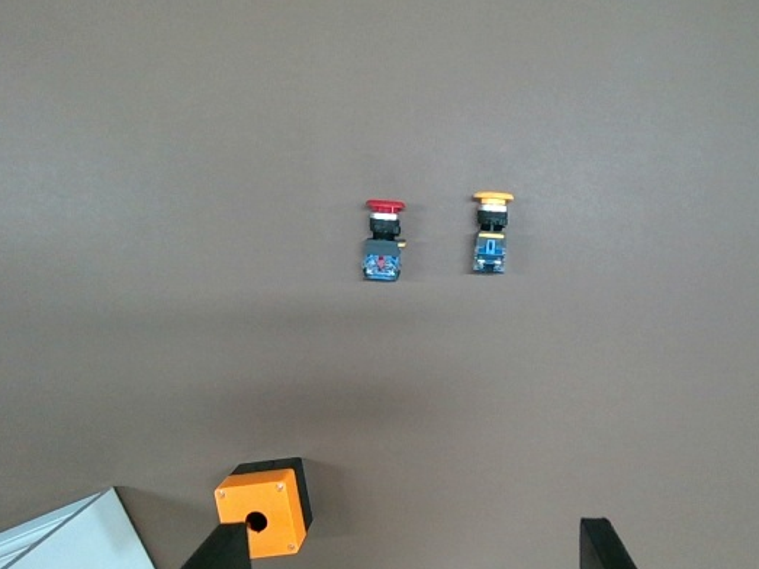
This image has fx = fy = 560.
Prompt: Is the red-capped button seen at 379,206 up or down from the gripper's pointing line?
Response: Up.

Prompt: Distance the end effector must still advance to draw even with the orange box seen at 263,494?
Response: 37.0 cm.

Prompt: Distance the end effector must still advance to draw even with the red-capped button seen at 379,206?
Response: 39.5 cm.

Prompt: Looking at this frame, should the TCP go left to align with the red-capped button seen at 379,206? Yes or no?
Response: Yes.

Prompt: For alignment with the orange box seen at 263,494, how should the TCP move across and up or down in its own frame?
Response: Left by 17.0 cm and down by 14.8 cm.

